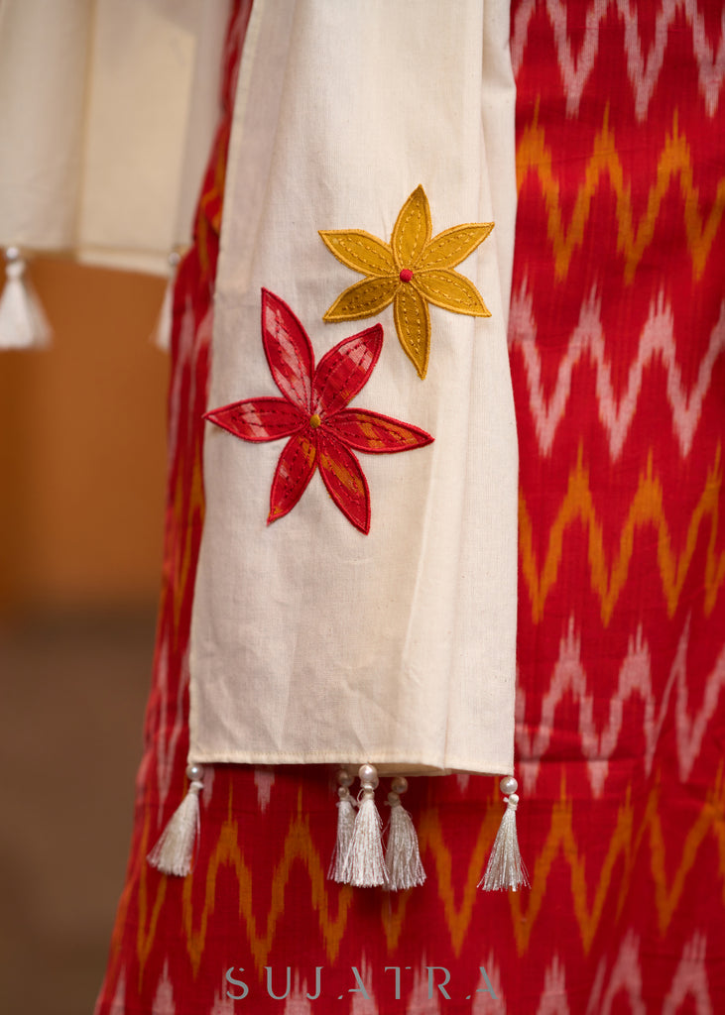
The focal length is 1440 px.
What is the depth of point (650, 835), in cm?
79.8
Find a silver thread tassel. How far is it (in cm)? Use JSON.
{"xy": [367, 839], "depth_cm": 70.6}
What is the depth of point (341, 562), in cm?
72.1
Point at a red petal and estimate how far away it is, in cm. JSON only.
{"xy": [288, 350], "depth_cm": 74.1}
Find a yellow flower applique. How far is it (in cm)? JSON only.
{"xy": [408, 274], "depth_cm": 72.3}
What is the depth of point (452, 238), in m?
0.73
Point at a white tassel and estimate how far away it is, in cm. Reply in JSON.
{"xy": [506, 848], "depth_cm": 71.5}
